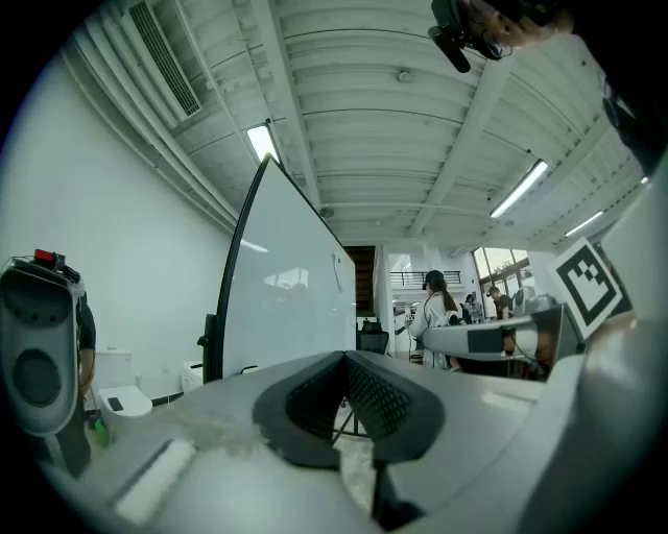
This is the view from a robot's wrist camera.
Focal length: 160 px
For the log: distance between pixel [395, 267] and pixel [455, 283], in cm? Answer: 254 cm
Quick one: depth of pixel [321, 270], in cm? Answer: 83 cm
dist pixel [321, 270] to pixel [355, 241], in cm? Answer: 208 cm
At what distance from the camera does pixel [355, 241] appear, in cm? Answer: 280 cm
